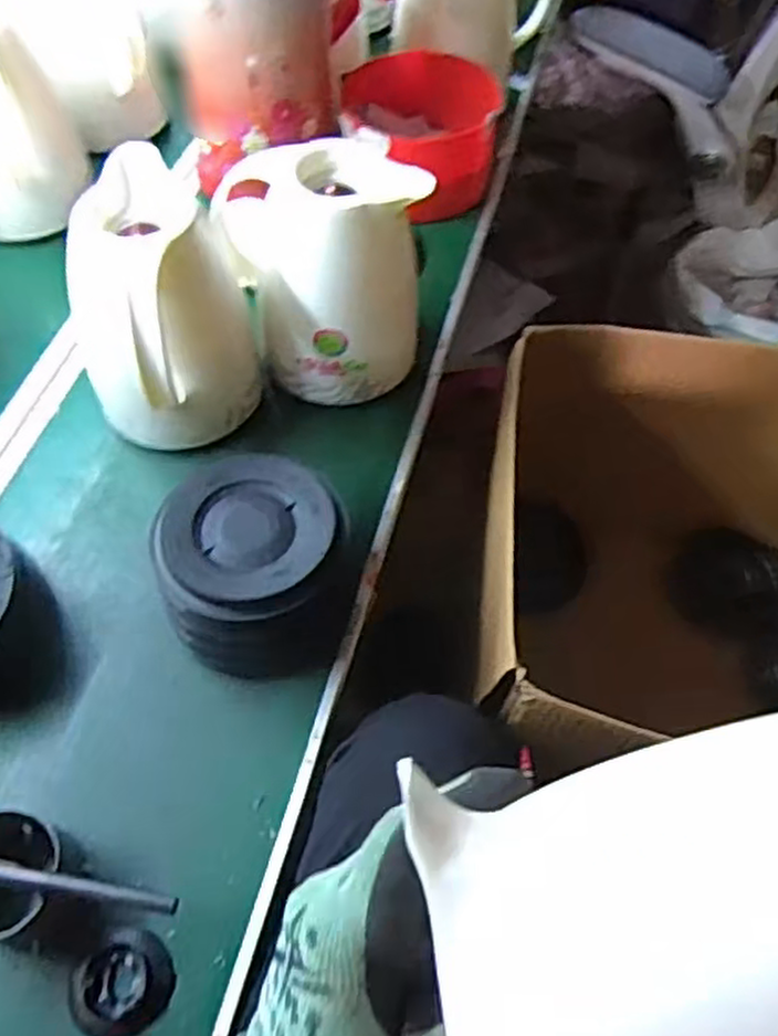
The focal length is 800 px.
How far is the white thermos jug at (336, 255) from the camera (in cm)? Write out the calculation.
Endpoints: (326, 139), (326, 407)
Physical size: about 22.1 cm
Apparent size = 407 - 139 = 268 px
Depth = focal length * physical size / apparent size = 800 * 22.1 / 268 = 66.0 cm
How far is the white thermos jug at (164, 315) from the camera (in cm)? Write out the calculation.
Endpoints: (115, 149), (201, 447)
Physical size: about 23.7 cm
Apparent size = sqrt((201 - 115)^2 + (447 - 149)^2) = 310 px
Depth = focal length * physical size / apparent size = 800 * 23.7 / 310 = 61.2 cm
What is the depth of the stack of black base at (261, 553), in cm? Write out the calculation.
Endpoints: (250, 452), (250, 679)
Physical size: about 16.1 cm
Apparent size = 679 - 452 = 227 px
Depth = focal length * physical size / apparent size = 800 * 16.1 / 227 = 56.7 cm
